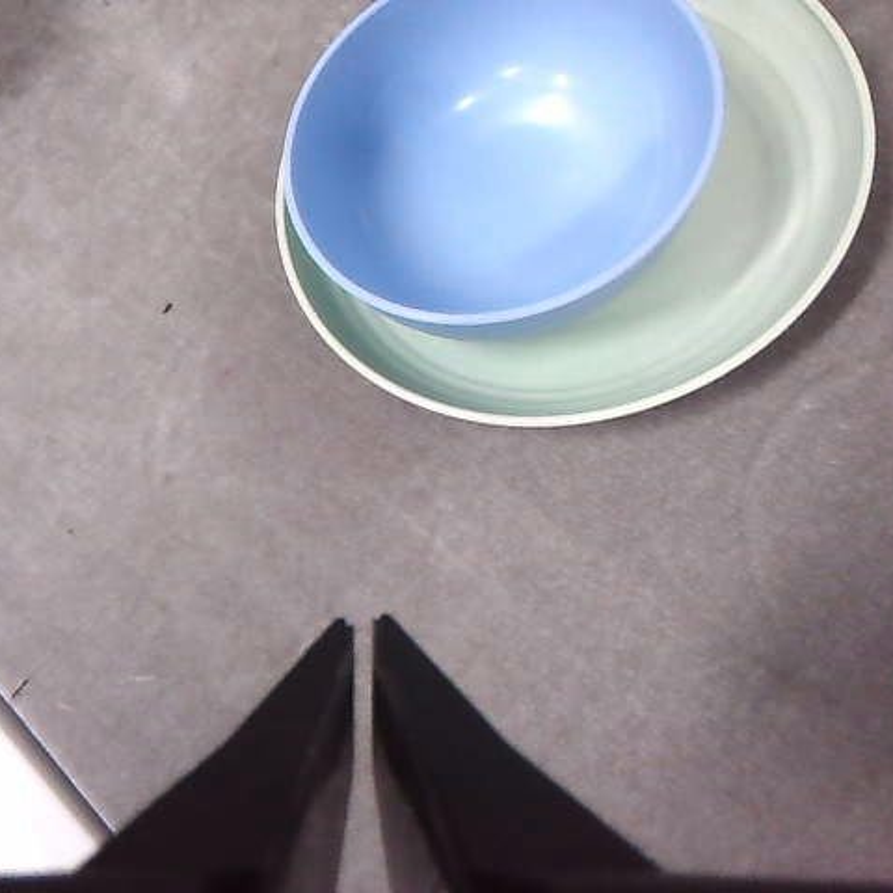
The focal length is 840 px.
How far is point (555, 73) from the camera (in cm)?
30.7
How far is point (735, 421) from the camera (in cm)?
26.8
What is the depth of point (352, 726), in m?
0.111
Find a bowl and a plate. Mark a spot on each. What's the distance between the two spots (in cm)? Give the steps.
Bowl: at (503, 151), depth ≈ 31.5 cm
Plate: at (754, 261), depth ≈ 27.4 cm
Gap in the image plane ≈ 9.0 cm
Depth gap = 31.5 - 27.4 = 4.1 cm
Total distance = √(gap in the image plane² + depth gap²) = √(9.0² + 4.1²) = 9.9 cm
